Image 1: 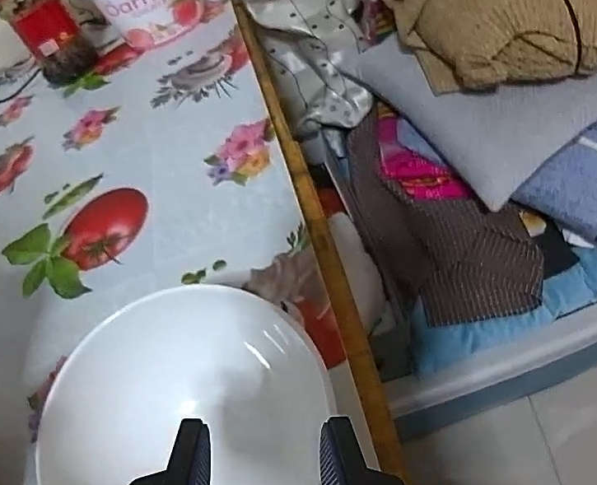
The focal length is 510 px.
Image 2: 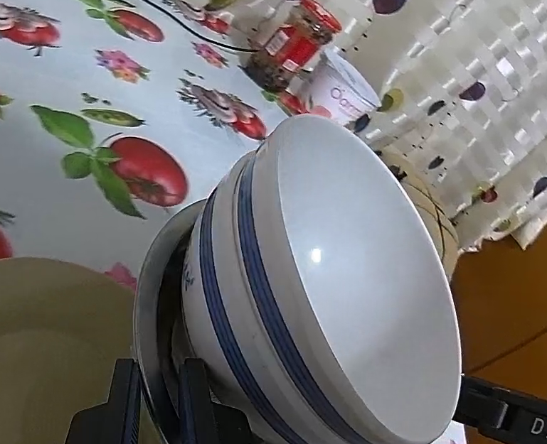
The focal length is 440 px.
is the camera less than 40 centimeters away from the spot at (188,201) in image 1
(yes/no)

yes

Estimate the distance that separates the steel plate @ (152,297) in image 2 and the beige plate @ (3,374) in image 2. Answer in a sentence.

My estimate is 7.9 centimeters.

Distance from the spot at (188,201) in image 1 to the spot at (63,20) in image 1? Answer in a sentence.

My estimate is 29.3 centimeters.

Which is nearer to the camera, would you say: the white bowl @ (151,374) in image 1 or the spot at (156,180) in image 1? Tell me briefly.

The white bowl @ (151,374) in image 1.

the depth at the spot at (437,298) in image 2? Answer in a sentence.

I'd estimate 17.2 centimeters.

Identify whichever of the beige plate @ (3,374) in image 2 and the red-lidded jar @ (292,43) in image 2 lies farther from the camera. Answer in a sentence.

The red-lidded jar is further.

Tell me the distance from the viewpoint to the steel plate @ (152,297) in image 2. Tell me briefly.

Around 13.0 centimeters.

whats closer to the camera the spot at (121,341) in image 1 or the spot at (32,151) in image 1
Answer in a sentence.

The spot at (121,341) in image 1 sits closer.

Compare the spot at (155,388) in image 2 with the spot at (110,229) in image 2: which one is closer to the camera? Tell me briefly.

The spot at (155,388) in image 2, it seems.

